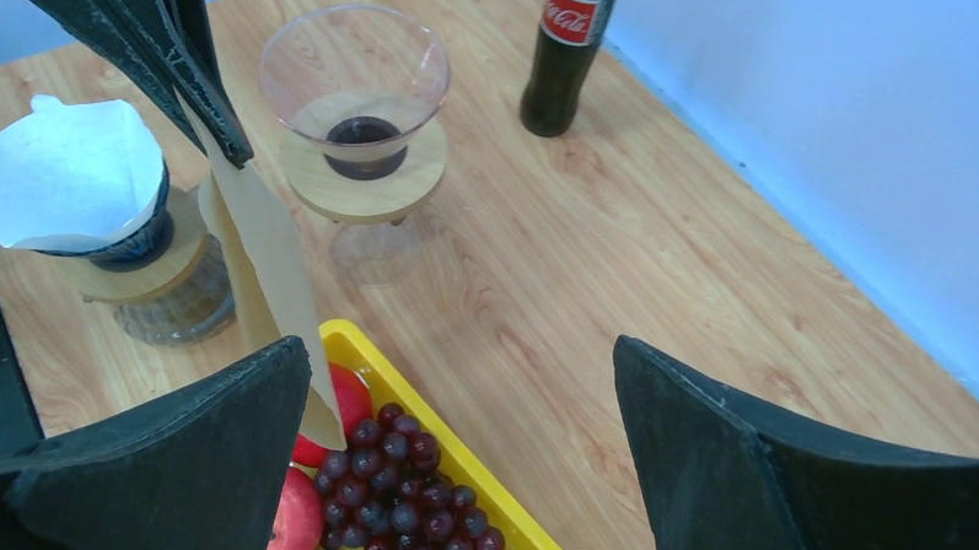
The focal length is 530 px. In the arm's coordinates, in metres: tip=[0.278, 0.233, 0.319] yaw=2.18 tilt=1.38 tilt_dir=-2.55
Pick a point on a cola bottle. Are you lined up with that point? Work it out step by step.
Cola bottle: pixel (573, 50)
Going straight down, the gripper lands at: (418, 486)
Offset right in the image ≈ 0.123 m
Offset up in the image ≈ 0.374 m
Image right, in the arm's axes = (cos(yaw), sin(yaw)) = (cos(2.18), sin(2.18)) = (-0.572, 0.820)
Image up, in the arm's axes = (-sin(yaw), cos(yaw)) = (-0.820, -0.572)
Move = offset right * image right + offset up * image up = 0.123 * (-0.572, 0.820) + 0.374 * (-0.820, -0.572) = (-0.377, -0.113) m
Goal = tip + move = (0.278, 0.233) + (-0.377, -0.113) = (-0.099, 0.120) m
Length of the move = sqrt((-0.377)^2 + (-0.113)^2) = 0.394 m
Lined up (within 0.02 m)? 0.394 >= 0.02, so no
